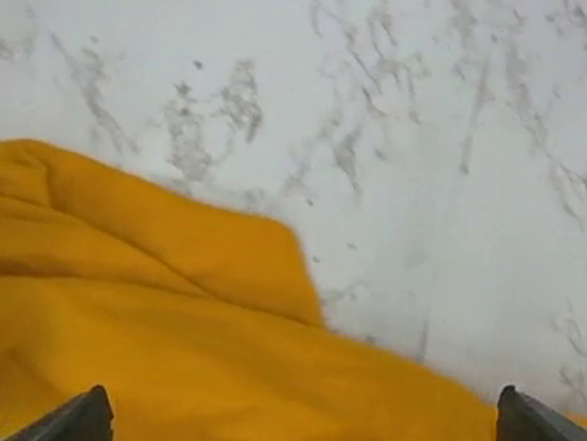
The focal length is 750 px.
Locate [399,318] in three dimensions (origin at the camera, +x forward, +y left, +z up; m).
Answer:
(0.427, -0.062, -0.057)

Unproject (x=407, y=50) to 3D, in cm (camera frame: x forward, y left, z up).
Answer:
(49.4, -7.4, 10.9)

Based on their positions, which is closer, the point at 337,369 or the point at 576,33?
the point at 337,369

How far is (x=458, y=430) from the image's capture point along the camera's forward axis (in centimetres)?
36.0

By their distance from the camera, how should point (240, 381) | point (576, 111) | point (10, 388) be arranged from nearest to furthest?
1. point (240, 381)
2. point (10, 388)
3. point (576, 111)

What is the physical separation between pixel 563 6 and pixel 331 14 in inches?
5.92

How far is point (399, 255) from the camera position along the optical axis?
1.449 ft

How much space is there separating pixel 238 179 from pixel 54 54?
0.545 ft

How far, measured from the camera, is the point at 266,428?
1.219 ft

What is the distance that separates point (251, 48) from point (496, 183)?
0.608ft

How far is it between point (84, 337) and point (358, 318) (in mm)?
154

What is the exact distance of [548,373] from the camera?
40.4 cm

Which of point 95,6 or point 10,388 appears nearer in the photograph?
point 10,388

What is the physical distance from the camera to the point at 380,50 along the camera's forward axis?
1.630 feet

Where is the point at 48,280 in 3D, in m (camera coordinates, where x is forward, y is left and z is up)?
(0.411, 0.135, -0.034)

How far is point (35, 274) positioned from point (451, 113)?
270mm

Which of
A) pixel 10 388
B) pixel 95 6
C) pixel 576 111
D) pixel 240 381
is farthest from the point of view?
pixel 95 6

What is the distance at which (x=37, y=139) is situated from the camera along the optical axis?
0.497 meters

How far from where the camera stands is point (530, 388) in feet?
1.320

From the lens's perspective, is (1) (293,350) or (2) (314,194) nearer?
(1) (293,350)

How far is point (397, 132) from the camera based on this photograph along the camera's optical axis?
47.3 cm

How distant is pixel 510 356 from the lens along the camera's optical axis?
0.411 m

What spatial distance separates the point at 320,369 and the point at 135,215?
15.7 centimetres
